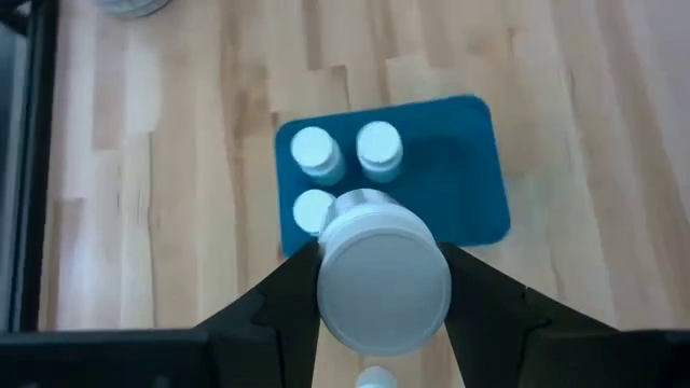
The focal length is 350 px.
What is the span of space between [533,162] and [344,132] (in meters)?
0.197

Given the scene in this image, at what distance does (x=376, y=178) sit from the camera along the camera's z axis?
0.330 m

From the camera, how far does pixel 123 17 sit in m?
0.466

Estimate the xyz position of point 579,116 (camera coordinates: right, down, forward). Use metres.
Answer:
(0.241, -0.084, 0.360)

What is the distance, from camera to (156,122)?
1.365 feet

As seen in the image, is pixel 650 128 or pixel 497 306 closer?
pixel 497 306

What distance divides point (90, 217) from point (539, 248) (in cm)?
49.1

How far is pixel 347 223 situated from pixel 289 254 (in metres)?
0.214

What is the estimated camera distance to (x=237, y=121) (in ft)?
1.320

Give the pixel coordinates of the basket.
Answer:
[475, 171]

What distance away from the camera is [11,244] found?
1.322 ft

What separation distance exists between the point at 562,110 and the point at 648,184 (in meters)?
0.108

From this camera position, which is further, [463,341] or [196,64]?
[196,64]

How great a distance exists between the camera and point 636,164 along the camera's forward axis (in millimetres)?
343

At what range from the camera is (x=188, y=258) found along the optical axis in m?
0.375

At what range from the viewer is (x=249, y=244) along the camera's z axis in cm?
37.1

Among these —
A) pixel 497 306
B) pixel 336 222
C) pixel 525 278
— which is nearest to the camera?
pixel 497 306

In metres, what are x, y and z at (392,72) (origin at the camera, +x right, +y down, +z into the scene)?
(0.050, -0.140, 0.392)
